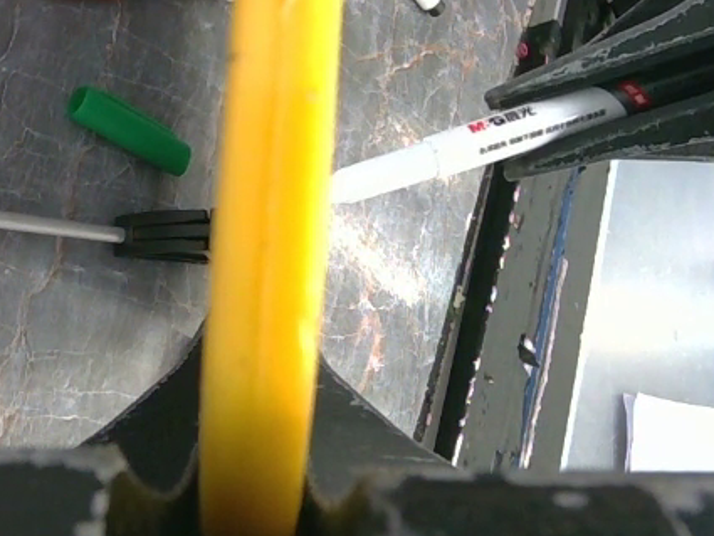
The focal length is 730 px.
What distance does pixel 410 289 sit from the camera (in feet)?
1.153

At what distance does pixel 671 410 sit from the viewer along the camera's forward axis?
648mm

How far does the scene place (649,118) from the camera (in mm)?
161

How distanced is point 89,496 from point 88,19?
0.210m

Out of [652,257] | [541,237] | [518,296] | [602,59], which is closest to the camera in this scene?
[602,59]

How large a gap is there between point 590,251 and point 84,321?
390 mm

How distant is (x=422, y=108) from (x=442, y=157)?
8.24 inches

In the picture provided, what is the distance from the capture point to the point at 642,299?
0.606m

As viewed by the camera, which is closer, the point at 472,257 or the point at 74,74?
the point at 74,74

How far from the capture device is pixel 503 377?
0.416 meters

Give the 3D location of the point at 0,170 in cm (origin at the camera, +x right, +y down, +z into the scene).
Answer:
(-9.9, -2.7, 19.0)

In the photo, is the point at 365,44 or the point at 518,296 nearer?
the point at 365,44

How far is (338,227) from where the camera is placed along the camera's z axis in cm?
30.9

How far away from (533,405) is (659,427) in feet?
0.763

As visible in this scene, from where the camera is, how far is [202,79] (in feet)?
0.818

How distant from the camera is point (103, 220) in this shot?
217 mm

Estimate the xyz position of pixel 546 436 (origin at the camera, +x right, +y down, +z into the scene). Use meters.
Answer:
(0.110, 0.099, 0.453)

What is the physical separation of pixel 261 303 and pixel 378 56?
0.291 metres

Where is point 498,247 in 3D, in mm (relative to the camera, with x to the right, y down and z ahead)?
(78, -12, 424)

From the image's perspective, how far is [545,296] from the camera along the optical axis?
460 mm

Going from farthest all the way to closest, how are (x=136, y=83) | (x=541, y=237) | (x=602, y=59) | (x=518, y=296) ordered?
(x=541, y=237), (x=518, y=296), (x=136, y=83), (x=602, y=59)

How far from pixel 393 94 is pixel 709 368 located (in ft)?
1.813

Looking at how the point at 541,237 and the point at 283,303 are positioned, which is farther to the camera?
the point at 541,237
